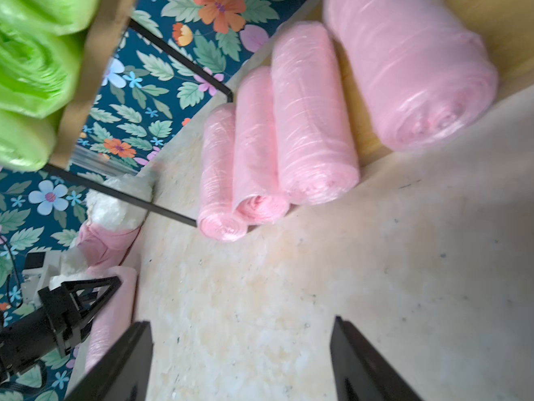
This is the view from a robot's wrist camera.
* **width across the pale pink roll at (316, 149) (meters):** 0.046
* **physical length of the pale pink roll at (316, 149) (meters):** 0.137
* **the pale pink roll at (316, 149) camera depth (meters):** 0.159
